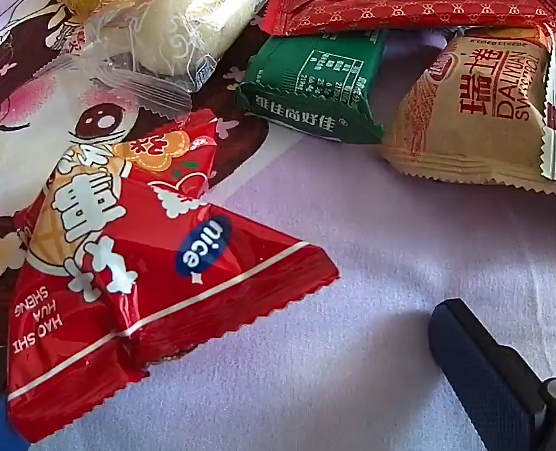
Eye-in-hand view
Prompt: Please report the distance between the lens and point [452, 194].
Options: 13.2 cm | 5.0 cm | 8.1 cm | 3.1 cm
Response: 13.2 cm

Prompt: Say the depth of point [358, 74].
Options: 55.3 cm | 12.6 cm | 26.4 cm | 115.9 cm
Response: 12.6 cm

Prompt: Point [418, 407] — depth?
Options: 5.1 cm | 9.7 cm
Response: 9.7 cm

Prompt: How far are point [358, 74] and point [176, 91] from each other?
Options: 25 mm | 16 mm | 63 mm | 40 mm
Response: 63 mm

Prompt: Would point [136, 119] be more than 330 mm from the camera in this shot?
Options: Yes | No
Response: No

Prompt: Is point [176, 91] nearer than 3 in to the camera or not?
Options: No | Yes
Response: No

